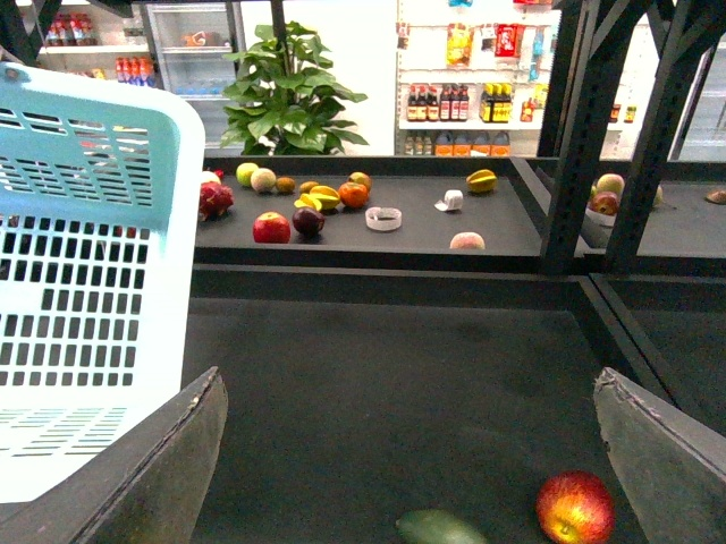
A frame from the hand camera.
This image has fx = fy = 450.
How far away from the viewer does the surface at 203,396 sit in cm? 8.6
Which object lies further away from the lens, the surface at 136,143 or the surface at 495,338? surface at 495,338
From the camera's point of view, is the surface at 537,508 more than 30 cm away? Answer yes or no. yes
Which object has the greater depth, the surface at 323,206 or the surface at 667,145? surface at 323,206
